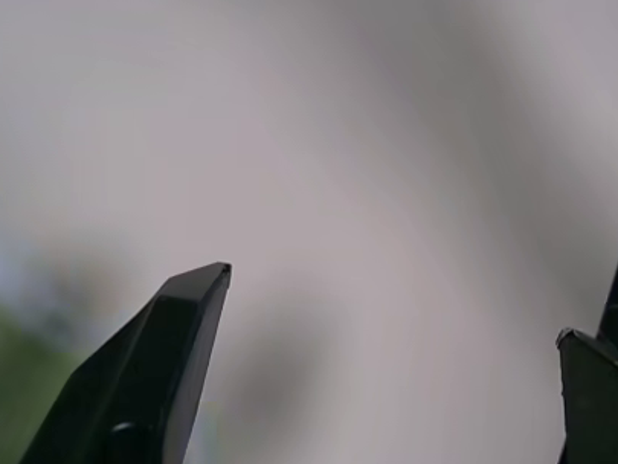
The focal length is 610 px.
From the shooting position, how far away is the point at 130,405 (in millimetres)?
78

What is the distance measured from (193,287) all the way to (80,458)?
0.042 m

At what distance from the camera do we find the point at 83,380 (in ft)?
0.275

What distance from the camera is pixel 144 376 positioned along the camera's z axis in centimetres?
8.3

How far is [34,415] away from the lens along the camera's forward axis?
0.505 ft

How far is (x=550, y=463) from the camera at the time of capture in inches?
9.17

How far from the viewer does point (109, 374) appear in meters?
0.085

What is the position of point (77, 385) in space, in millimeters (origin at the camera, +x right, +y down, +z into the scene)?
(-31, 21, 83)

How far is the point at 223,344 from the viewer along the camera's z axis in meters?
0.187

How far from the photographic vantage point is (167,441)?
8.0 cm

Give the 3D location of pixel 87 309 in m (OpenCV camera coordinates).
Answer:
(-0.061, 0.022, 0.171)

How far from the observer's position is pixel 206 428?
17.5 cm

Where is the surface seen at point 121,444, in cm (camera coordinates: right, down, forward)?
(-2.3, 2.7, 7.5)

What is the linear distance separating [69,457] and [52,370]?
0.098 meters
